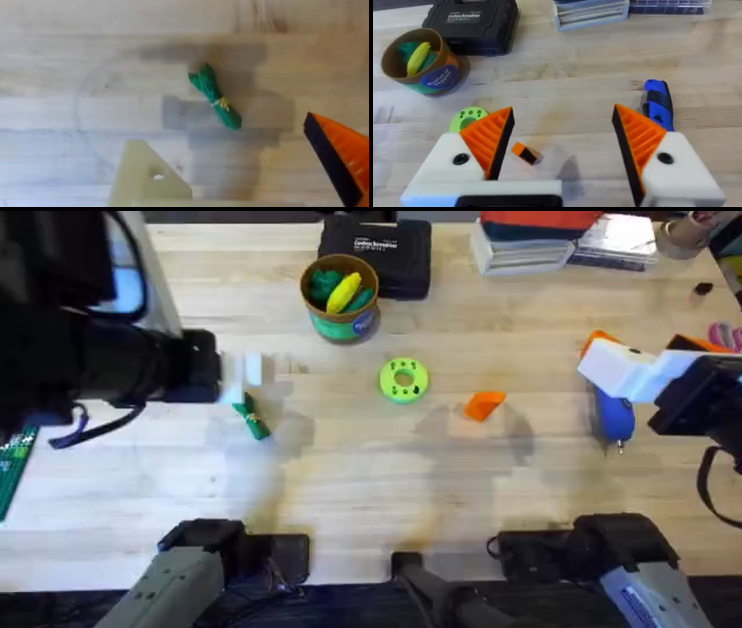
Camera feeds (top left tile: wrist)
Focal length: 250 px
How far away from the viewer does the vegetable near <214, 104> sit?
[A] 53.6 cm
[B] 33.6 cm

B

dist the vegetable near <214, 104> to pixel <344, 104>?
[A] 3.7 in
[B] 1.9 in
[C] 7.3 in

C

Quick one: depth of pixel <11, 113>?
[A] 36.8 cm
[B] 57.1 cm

A

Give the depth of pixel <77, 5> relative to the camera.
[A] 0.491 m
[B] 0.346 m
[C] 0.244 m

B

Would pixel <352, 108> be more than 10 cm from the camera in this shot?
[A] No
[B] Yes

B

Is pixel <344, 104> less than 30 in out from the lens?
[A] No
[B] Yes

B

